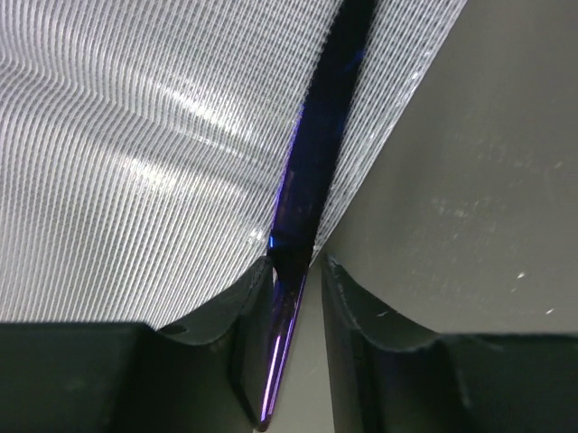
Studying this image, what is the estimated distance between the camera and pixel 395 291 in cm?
15.1

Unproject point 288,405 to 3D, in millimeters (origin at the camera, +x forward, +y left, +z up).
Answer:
(181, 3, -98)

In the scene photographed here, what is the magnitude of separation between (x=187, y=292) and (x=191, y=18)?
11.4 cm

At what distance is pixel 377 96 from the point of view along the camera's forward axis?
12.4cm

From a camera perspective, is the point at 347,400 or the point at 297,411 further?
the point at 297,411

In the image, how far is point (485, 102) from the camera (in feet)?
0.398

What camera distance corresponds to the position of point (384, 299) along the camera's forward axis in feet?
0.502

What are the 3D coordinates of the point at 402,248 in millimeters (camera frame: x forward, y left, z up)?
(144, -44, -13)

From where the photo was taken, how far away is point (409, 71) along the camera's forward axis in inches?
4.75

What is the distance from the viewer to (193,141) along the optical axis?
0.140m

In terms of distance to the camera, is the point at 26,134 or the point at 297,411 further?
the point at 297,411

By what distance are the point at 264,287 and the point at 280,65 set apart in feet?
0.255

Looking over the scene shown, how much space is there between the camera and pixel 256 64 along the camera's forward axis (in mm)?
126

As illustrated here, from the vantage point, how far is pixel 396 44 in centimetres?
11.8

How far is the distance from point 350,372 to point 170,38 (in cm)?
12.5

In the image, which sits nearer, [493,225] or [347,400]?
[347,400]

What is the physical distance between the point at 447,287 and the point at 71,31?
0.178 metres
